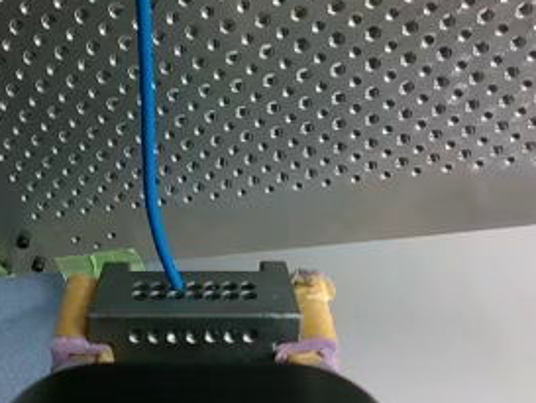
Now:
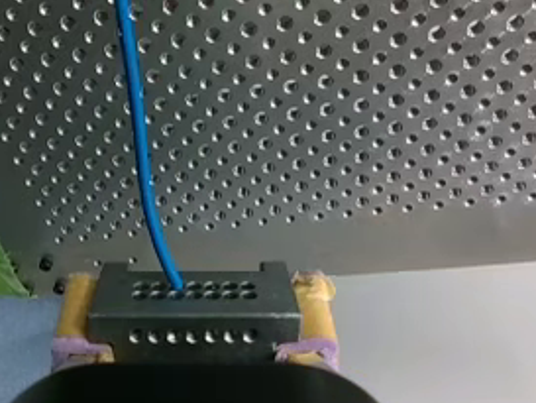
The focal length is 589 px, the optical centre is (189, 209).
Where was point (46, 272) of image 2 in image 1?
[23, 249]
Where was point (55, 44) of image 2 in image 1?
[24, 10]
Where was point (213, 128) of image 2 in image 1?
[188, 97]
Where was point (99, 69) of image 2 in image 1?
[69, 36]
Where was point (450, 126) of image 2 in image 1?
[427, 90]
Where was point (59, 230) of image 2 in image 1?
[36, 207]
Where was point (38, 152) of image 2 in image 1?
[10, 125]
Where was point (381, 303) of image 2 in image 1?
[362, 273]
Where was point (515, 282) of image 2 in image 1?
[493, 248]
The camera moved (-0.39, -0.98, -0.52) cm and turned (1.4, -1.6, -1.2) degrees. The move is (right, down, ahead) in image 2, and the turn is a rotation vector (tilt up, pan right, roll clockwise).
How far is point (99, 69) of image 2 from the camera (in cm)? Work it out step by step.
Same point in image 1: (69, 36)
Lens distortion: small
Corrected for the turn = (69, 36) rotated by (-1.4, 1.6, 1.2) degrees = (90, 50)
Shift in y = 50 − 69 = -19 px
Pixels from centre = 50 − 209 = -159 px
Depth = (focal length × move down − pixels from centre × move ahead) ÷ shift = (589 × (-0.98) − (-159) × (-0.52)) ÷ (-19) = (-577.22 − 82.68) ÷ (-19) = -659.9 ÷ (-19) = 34.7 cm
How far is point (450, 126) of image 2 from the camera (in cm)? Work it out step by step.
Same point in image 1: (427, 90)
Lens distortion: small
Corrected for the turn = (427, 90) rotated by (-1.4, 1.6, 1.2) degrees = (448, 109)
Shift in y = 109 − 126 = -17 px
Pixels from centre = 109 − 209 = -100 px
Depth = (focal length × move down − pixels from centre × move ahead) ÷ shift = (589 × (-0.98) − (-100) × (-0.52)) ÷ (-17) = (-577.22 − 52) ÷ (-17) = -629.22 ÷ (-17) = 37.0 cm
